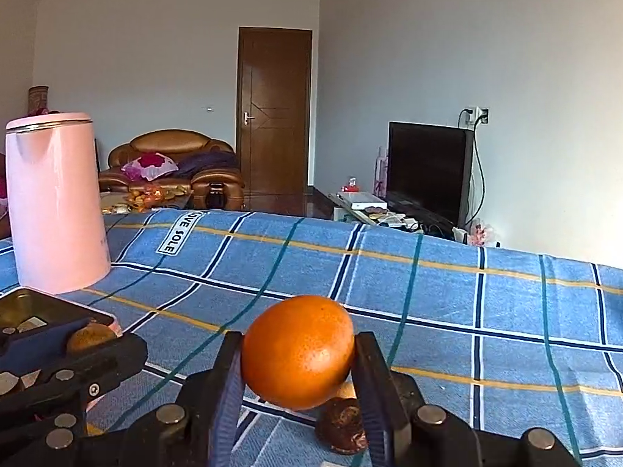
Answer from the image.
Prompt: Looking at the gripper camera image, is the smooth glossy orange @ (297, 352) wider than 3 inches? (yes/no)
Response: No.

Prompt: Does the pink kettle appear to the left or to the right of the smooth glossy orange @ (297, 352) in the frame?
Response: Left.

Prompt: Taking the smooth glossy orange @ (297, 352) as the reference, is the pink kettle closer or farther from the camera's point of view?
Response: Farther.

